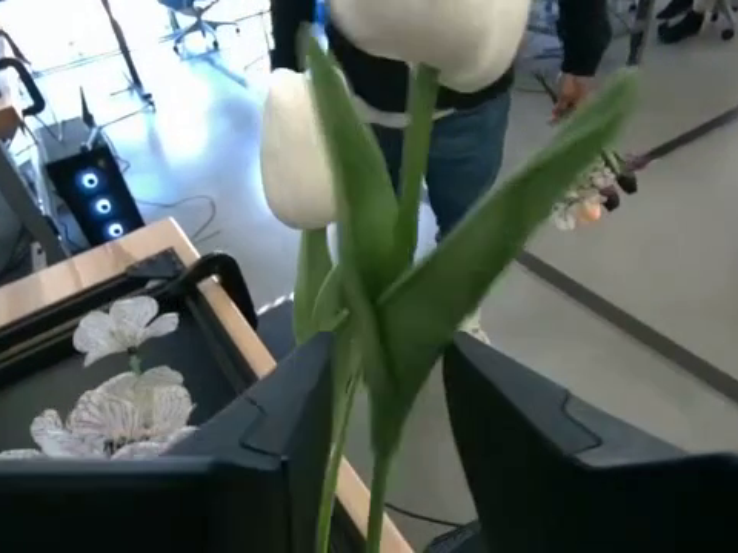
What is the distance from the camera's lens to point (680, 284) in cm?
166.1

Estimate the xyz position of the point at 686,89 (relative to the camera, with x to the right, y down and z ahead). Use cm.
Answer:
(170.5, -100.4, 271.1)

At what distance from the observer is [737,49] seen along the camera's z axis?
9.881 feet

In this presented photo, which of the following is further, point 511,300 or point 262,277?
point 262,277

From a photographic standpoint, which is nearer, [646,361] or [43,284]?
[43,284]

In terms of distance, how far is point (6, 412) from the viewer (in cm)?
46.4

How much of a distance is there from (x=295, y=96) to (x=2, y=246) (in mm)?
2445

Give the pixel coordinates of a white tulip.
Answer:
(432,33)

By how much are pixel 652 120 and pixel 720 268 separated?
112.0 centimetres

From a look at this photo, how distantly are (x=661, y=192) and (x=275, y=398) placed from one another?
7.678 feet

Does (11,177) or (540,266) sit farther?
(540,266)

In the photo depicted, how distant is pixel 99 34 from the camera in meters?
3.67

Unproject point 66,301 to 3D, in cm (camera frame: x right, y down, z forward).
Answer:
(-34.4, 2.9, 55.5)

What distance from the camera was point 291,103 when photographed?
13.6 centimetres

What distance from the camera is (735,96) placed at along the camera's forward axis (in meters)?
2.60

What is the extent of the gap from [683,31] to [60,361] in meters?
3.89

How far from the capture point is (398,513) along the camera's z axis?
3.877 feet

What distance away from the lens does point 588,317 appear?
5.258ft
